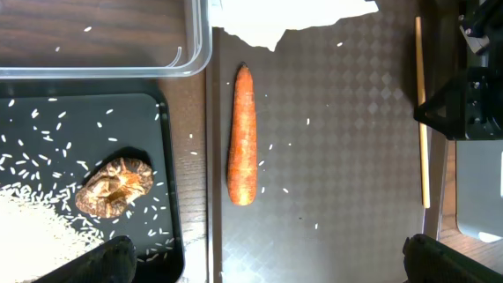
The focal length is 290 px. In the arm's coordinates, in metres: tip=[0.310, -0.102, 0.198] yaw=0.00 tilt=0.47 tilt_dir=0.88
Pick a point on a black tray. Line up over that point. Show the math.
Black tray: pixel (132, 96)
Where the gripper would land: (208, 164)
Error right in the picture ≈ -0.068 m
Error up in the picture ≈ 0.065 m
Picture right, in the arm's axes = (cos(yaw), sin(yaw)) = (cos(0.00), sin(0.00)) = (1.000, 0.000)
Picture up, in the arm's axes = (-sin(yaw), cos(yaw)) = (0.000, 1.000)
Move = error right · picture right + error up · picture up = -0.068 · (1.000, 0.000) + 0.065 · (0.000, 1.000) = (-0.068, 0.065) m
Target = tip + move = (0.310, -0.102) + (-0.068, 0.065) = (0.242, -0.037) m
Distance to move = √((-0.068)² + 0.065²) = 0.094 m
Lined up already (within 0.02 m)? 0.094 ≥ 0.02, so no
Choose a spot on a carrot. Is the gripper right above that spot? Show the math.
Carrot: pixel (242, 163)
Where the gripper would land: (208, 164)
Error right in the picture ≈ 0.031 m
Error up in the picture ≈ 0.002 m
Picture right, in the arm's axes = (cos(yaw), sin(yaw)) = (cos(0.00), sin(0.00)) = (1.000, 0.000)
Picture up, in the arm's axes = (-sin(yaw), cos(yaw)) = (0.000, 1.000)
Move = error right · picture right + error up · picture up = 0.031 · (1.000, 0.000) + 0.002 · (0.000, 1.000) = (0.031, 0.002) m
Target = tip + move = (0.310, -0.102) + (0.031, 0.002) = (0.341, -0.100) m
Distance to move = √(0.031² + 0.002²) = 0.031 m
Lined up (within 0.02 m)? 0.031 ≥ 0.02, so no
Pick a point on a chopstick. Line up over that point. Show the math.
Chopstick: pixel (424, 145)
Where the gripper would land: (208, 164)
Error right in the picture ≈ 0.274 m
Error up in the picture ≈ 0.014 m
Picture right, in the arm's axes = (cos(yaw), sin(yaw)) = (cos(0.00), sin(0.00)) = (1.000, 0.000)
Picture up, in the arm's axes = (-sin(yaw), cos(yaw)) = (0.000, 1.000)
Move = error right · picture right + error up · picture up = 0.274 · (1.000, 0.000) + 0.014 · (0.000, 1.000) = (0.274, 0.014) m
Target = tip + move = (0.310, -0.102) + (0.274, 0.014) = (0.584, -0.088) m
Distance to move = √(0.274² + 0.014²) = 0.274 m
Lined up already (within 0.02 m)? 0.274 ≥ 0.02, so no
